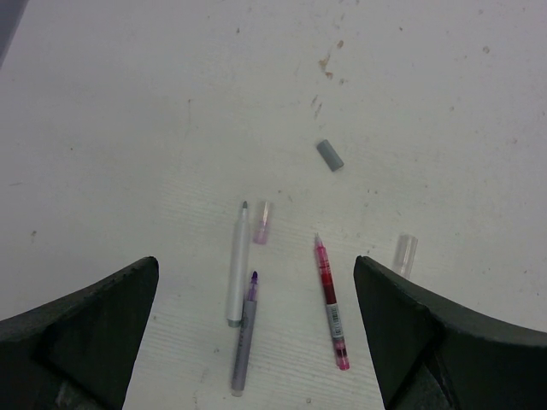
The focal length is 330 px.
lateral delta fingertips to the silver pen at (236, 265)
left by 2.9 centimeters
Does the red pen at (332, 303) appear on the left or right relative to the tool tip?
right
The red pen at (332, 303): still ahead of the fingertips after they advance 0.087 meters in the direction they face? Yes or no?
no
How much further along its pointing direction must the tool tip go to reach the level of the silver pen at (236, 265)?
8.0 centimeters
